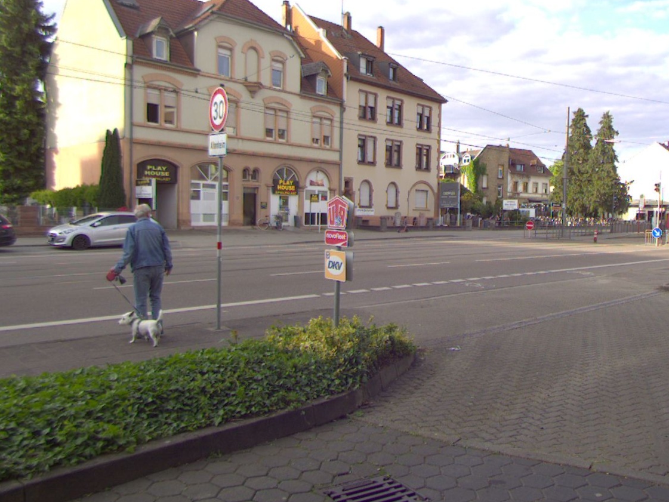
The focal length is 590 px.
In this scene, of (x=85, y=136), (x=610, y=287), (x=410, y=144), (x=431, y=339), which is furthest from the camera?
(x=410, y=144)

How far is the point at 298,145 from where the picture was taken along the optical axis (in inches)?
1664

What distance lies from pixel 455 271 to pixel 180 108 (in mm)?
25011

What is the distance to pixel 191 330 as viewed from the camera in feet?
27.6

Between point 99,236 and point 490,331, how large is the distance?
2133 cm

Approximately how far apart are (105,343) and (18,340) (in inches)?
42.2

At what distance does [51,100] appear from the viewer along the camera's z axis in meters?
41.8

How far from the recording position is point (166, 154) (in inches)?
1416

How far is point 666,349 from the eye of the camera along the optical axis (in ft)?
22.4

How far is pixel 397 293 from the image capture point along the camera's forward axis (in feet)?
41.7

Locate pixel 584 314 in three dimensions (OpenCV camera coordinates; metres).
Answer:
(4.32, 1.05, 9.70)

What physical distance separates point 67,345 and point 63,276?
7346mm

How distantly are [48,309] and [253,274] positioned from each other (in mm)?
5423

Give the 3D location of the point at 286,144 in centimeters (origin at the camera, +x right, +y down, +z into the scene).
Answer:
(-320, -714, 4160)

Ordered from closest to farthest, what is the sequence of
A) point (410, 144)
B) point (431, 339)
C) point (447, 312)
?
point (431, 339), point (447, 312), point (410, 144)

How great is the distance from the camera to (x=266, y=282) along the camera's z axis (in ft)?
45.9

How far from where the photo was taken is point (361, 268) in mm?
16637

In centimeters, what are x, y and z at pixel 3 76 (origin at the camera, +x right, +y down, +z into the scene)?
(-2172, -1123, 4236)

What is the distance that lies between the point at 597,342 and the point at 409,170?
144 feet

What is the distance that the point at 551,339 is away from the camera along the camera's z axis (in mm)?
7745

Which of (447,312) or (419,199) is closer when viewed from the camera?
(447,312)

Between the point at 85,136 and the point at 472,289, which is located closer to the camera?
the point at 472,289

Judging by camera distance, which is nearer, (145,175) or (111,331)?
(111,331)
